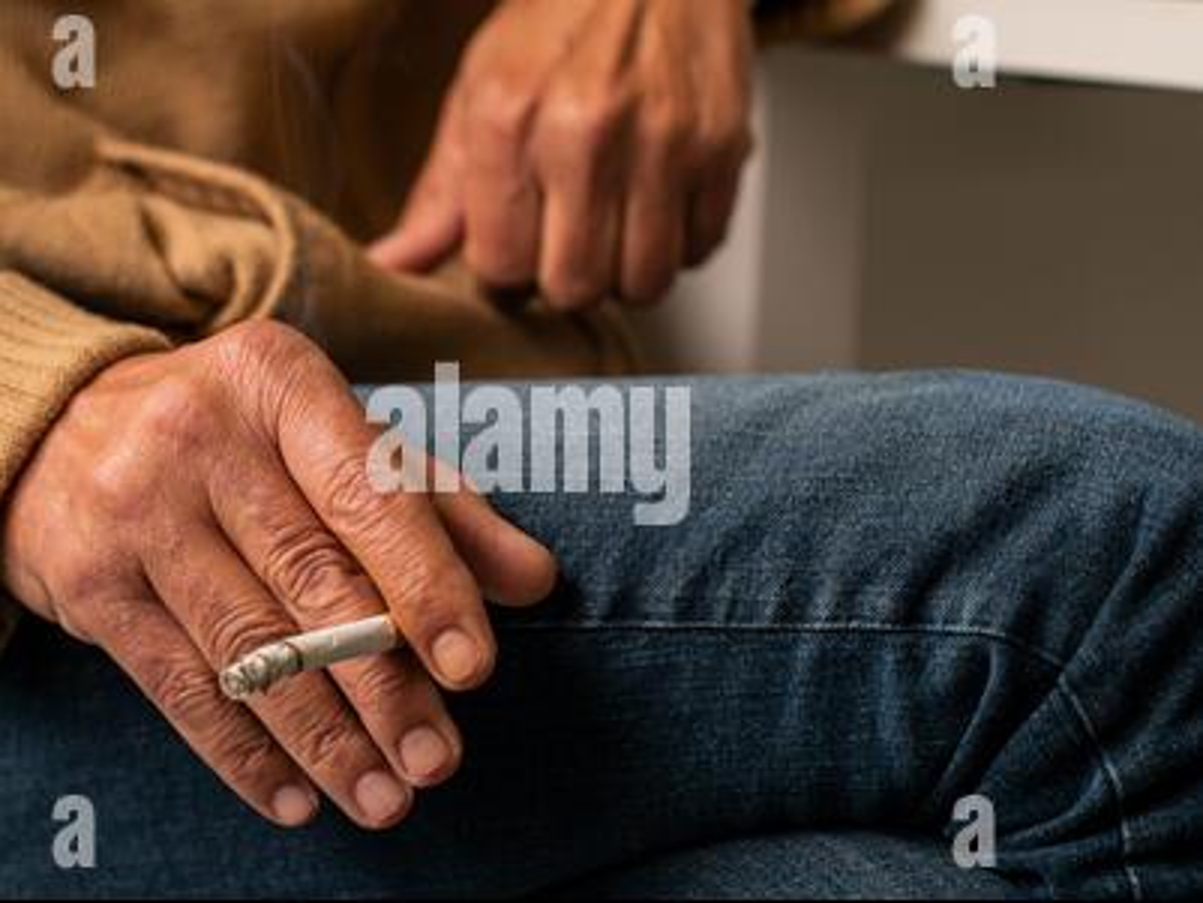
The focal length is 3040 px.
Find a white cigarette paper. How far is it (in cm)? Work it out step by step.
Pixel: (307, 655)
Edge pixels: (220, 682), (394, 625)
Apparent size = sqrt((394 - 220)**2 + (682 - 625)**2) = 183 px
Actual size ~ 4.4 cm
Depth = focal length * actual size / apparent size = 3040 * 4.4 / 183 = 73.1 cm
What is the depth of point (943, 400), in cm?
75.9
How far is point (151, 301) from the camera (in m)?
0.892
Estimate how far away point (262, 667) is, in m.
0.729
